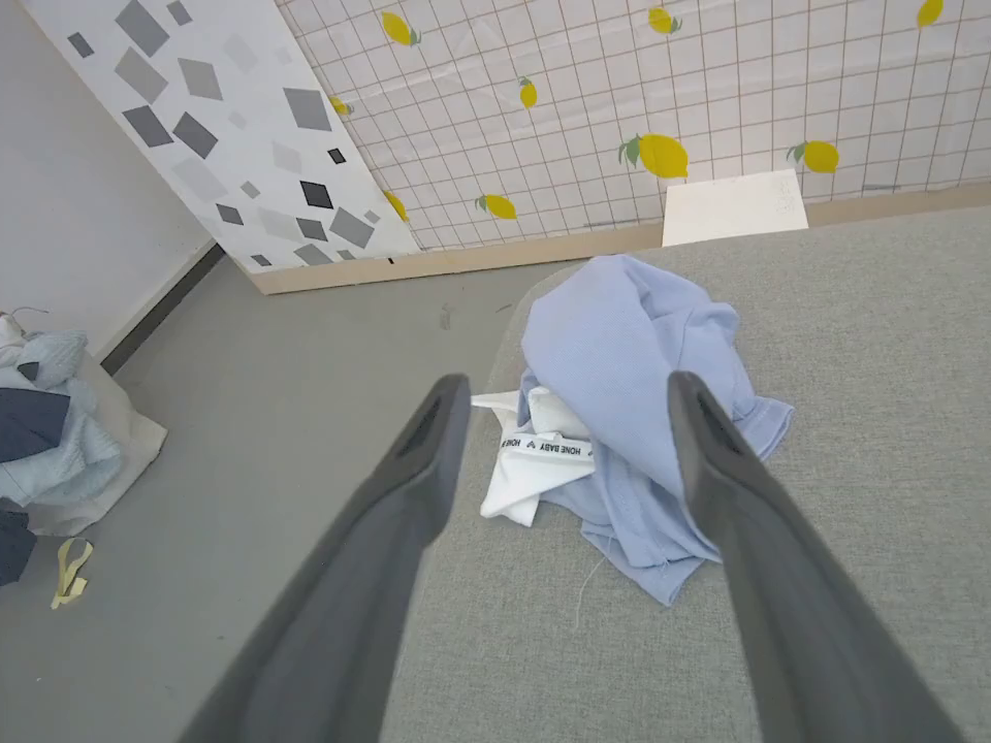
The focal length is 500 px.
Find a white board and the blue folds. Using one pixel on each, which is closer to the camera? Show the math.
White board: pixel (735, 207), depth ~ 83.1 cm
Blue folds: pixel (611, 342), depth ~ 26.6 cm
Compare the depths: 26.6 < 83.1
Closer to the camera: blue folds
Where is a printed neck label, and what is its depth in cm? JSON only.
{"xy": [533, 454], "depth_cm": 30.5}
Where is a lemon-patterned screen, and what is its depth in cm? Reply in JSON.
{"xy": [714, 92], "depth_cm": 79.3}
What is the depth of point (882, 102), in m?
0.757
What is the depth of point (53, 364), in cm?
88.4
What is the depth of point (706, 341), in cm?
29.1
